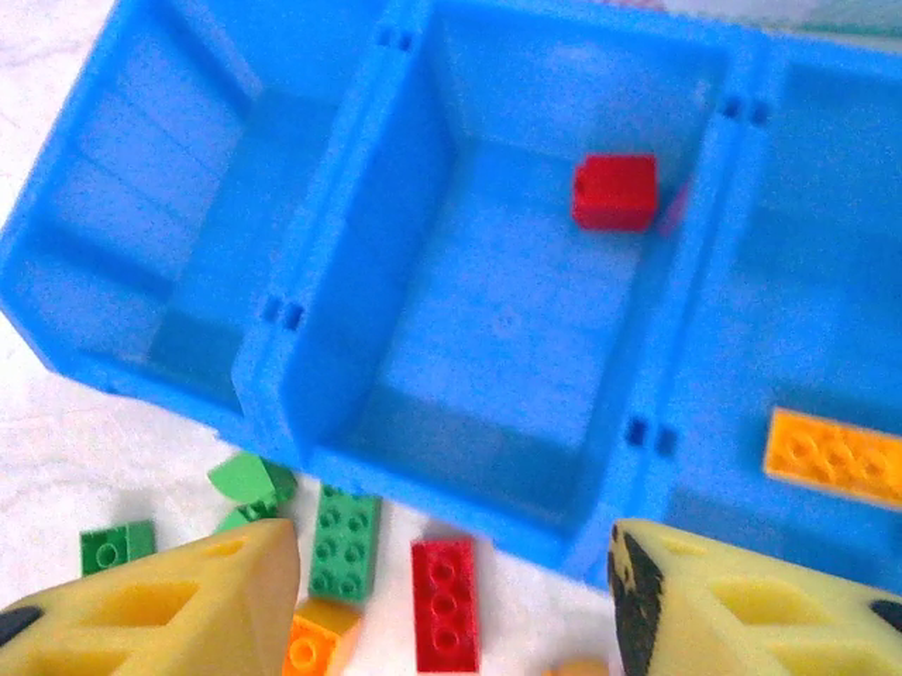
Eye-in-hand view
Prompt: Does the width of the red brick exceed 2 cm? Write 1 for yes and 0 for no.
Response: 1

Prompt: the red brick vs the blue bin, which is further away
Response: The red brick is farther.

